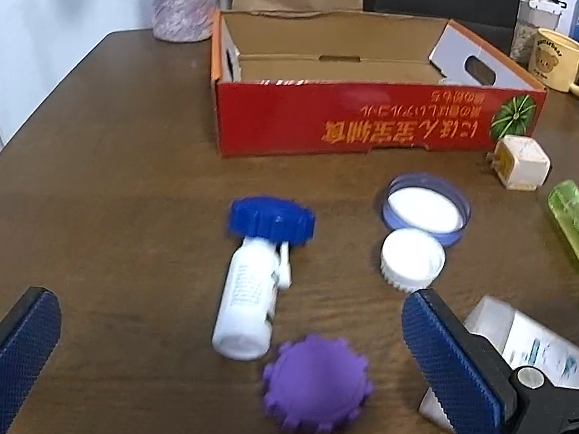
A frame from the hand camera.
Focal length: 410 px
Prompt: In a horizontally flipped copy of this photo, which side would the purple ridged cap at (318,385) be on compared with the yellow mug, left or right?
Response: Right

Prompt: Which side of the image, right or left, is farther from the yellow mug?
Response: Left

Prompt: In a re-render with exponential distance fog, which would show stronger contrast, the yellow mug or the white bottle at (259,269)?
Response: The white bottle

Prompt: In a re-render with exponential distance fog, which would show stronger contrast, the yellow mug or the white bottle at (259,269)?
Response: The white bottle

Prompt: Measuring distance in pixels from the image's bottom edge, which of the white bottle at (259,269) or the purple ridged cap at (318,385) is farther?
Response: The white bottle

